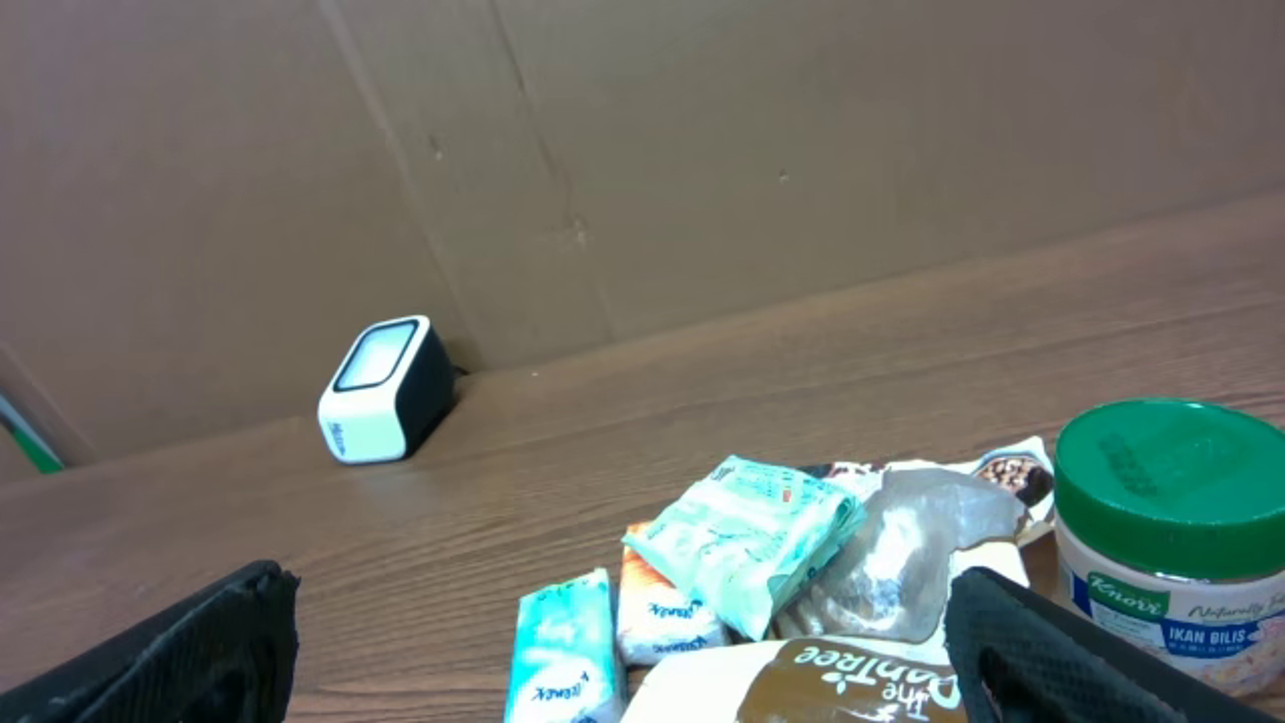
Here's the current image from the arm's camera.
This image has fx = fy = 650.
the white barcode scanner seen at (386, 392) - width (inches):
6
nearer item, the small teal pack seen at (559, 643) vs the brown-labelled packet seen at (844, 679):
brown-labelled packet
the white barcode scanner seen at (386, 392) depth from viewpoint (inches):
22
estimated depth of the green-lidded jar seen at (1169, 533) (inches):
8
